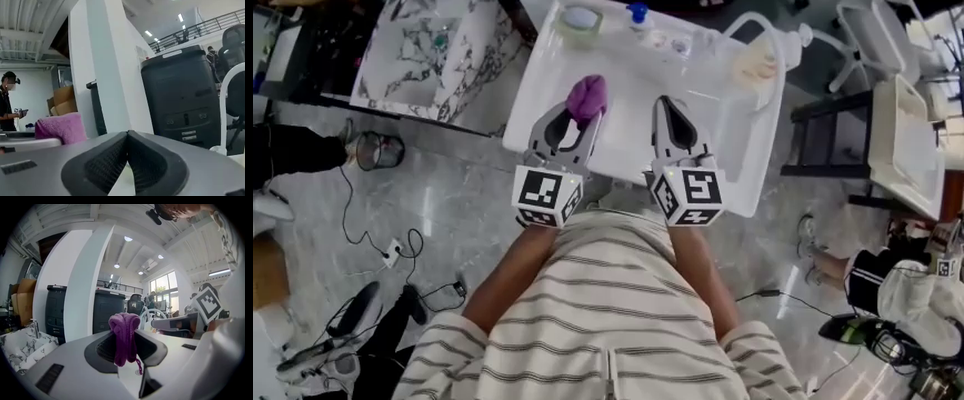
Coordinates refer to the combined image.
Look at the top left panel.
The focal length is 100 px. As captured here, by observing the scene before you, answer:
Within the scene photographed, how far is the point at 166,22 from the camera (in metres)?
4.772

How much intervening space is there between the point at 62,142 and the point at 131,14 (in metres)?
6.401

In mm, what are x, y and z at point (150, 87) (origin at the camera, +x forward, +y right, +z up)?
(749, 209, 73)

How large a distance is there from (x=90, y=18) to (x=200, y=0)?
6.706 metres

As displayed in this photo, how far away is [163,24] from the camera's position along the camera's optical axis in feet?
16.039

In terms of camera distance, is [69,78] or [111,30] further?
[69,78]

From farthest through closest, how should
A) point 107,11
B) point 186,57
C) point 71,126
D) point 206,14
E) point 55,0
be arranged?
point 206,14 → point 55,0 → point 186,57 → point 107,11 → point 71,126

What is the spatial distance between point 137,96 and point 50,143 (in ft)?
1.823

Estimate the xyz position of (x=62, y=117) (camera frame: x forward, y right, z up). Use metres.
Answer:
(0.141, -0.086, -0.030)

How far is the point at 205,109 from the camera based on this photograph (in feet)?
1.961

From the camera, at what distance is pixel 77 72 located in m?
1.384

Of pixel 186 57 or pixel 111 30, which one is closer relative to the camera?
pixel 111 30

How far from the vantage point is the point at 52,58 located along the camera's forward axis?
287.8 centimetres

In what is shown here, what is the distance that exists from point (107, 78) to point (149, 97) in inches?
14.06

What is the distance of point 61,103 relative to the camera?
137.7 centimetres

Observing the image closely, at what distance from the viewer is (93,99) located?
4.156 feet

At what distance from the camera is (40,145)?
0.356 ft
